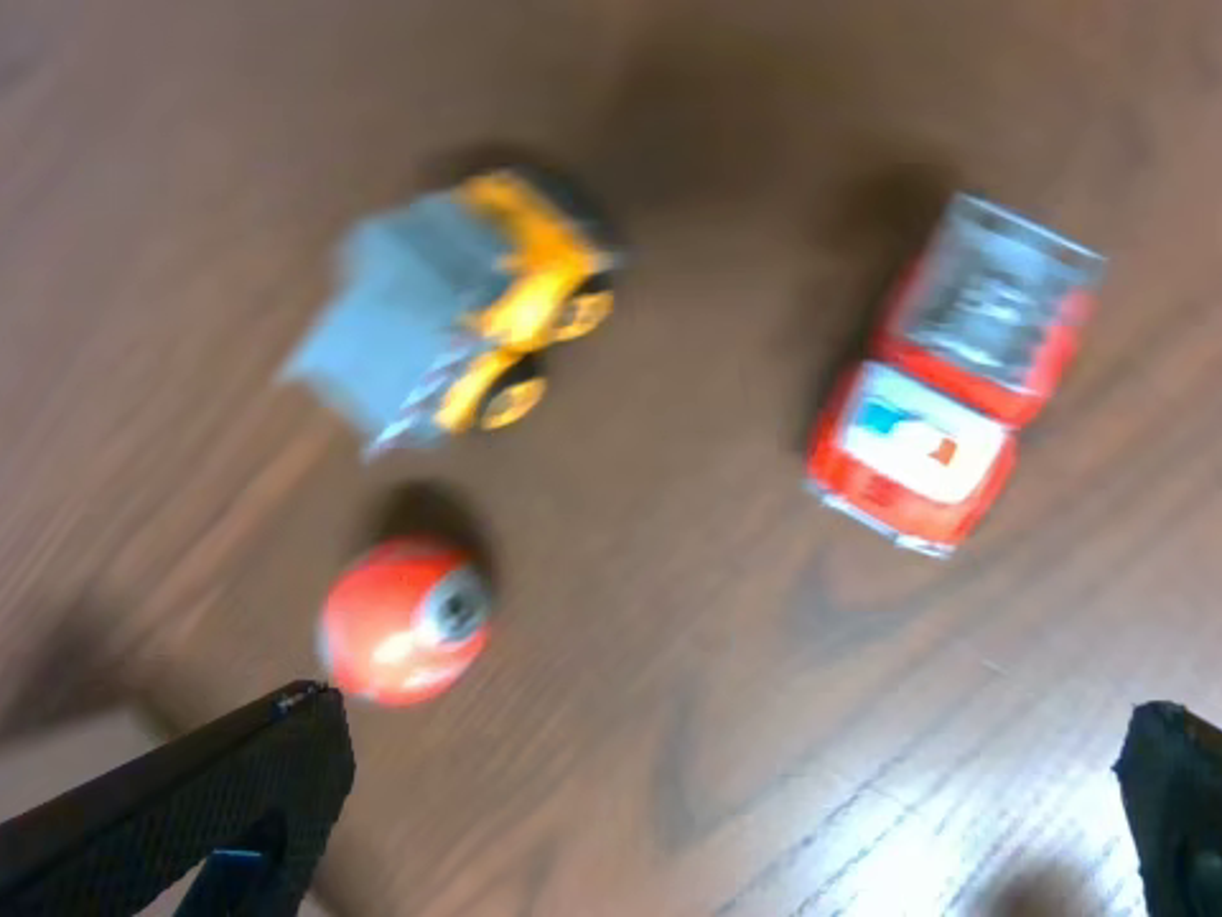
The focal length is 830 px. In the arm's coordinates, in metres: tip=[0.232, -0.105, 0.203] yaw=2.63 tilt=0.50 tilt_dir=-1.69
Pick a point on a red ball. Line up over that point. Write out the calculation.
Red ball: at (406, 610)
Going straight down, the gripper lands at: (849, 567)
Gap right in the image ≈ -0.148 m
Gap up in the image ≈ -0.013 m
Image right, in the arm's axes = (cos(yaw), sin(yaw)) = (cos(2.63), sin(2.63)) = (-0.872, 0.490)
Image up, in the arm's axes = (-sin(yaw), cos(yaw)) = (-0.490, -0.872)
Move = gap right × image right + gap up × image up = -0.148 × (-0.872, 0.490) + (-0.013) × (-0.490, -0.872) = (0.135, -0.061) m
New position = tip + move = (0.232, -0.105) + (0.135, -0.061) = (0.367, -0.166) m
Length of the move = √(0.135² + (-0.061)²) = 0.148 m
Lined up to begin with (within 0.02 m)? 0.148 ≥ 0.02, so no
